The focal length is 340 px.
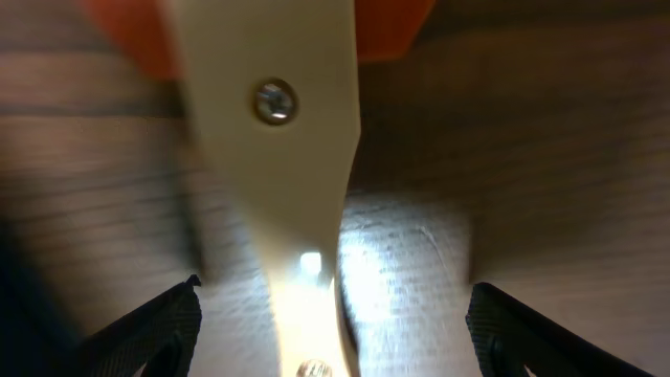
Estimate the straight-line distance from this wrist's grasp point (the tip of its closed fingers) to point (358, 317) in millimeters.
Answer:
14

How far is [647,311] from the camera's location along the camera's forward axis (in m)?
0.102

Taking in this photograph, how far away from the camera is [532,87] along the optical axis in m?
0.077

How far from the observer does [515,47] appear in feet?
0.243

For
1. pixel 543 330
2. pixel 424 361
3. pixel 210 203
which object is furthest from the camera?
pixel 424 361

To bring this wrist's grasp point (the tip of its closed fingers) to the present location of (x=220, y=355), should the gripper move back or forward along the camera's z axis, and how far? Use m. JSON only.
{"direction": "forward", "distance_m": 0.018}

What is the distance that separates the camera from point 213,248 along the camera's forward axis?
96 mm

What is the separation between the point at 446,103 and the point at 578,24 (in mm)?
31

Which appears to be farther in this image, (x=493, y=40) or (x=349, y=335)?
(x=349, y=335)

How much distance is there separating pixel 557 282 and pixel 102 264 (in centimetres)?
13.3

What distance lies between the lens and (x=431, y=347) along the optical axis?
0.109m

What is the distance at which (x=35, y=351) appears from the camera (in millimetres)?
106

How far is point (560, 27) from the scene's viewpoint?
72mm

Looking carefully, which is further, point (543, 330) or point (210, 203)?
point (210, 203)

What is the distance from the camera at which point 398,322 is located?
105 mm

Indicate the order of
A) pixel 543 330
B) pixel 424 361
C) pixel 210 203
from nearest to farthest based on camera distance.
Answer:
pixel 543 330
pixel 210 203
pixel 424 361

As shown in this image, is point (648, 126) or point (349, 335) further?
point (349, 335)

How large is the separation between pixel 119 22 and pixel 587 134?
0.358 ft

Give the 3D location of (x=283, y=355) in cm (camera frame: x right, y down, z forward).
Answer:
(-1.6, 5.4, 10.9)

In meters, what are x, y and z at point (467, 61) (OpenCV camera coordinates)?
(0.030, -0.028, 0.075)

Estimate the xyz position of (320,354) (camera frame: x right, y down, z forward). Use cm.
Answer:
(-0.3, 5.3, 10.6)

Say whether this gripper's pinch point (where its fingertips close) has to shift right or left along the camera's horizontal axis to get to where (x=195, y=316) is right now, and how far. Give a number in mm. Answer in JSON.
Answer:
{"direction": "left", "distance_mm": 37}

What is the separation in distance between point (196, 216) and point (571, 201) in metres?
0.100

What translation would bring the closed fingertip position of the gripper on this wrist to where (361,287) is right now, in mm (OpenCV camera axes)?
(9, -5, 5)

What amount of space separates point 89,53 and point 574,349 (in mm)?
119

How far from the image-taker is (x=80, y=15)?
73mm

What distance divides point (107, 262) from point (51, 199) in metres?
0.022
